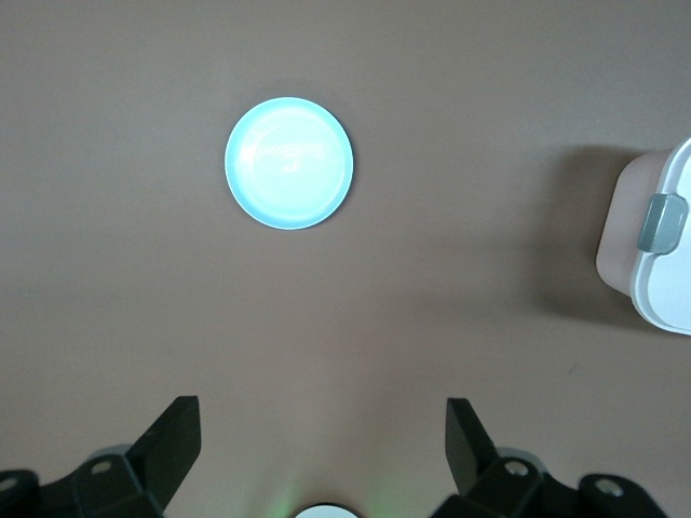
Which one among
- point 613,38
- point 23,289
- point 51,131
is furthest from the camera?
point 23,289

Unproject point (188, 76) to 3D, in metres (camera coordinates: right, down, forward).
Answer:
(-0.229, -0.268, 0.594)

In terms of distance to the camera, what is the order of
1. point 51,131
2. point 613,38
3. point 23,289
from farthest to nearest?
point 23,289
point 51,131
point 613,38

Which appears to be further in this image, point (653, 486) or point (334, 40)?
point (653, 486)

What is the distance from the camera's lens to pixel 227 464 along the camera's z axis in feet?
2.32

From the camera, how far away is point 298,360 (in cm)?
66.6

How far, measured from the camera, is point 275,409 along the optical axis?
684 mm

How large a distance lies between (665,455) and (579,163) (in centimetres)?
49.4

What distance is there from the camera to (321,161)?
60.0cm

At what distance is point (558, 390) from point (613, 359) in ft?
0.31

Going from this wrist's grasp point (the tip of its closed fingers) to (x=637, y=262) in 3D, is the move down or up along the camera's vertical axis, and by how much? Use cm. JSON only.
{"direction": "up", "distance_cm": 6.3}

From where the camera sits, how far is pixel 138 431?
2.305 ft

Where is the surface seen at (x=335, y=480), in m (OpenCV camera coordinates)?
(-0.023, 0.367, 0.703)

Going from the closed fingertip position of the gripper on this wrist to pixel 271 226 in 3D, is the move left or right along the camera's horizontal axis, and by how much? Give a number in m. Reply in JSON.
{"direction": "left", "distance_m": 0.104}

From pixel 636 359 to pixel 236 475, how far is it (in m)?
0.68

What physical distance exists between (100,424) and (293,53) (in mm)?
674

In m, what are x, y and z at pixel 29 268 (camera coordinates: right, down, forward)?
(-0.506, 0.007, 0.657)

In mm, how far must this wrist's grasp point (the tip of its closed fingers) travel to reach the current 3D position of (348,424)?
557

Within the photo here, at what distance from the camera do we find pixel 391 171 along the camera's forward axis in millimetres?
606

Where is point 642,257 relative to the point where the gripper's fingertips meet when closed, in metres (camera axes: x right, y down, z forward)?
(0.343, -0.069, 0.305)

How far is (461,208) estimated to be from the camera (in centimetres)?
61.2

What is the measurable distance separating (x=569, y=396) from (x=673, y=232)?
318mm

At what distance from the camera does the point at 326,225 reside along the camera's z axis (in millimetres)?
625

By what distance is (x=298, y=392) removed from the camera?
676mm

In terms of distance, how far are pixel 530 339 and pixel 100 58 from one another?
759 millimetres

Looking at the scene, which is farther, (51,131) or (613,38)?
(51,131)

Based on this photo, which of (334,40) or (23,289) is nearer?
(334,40)
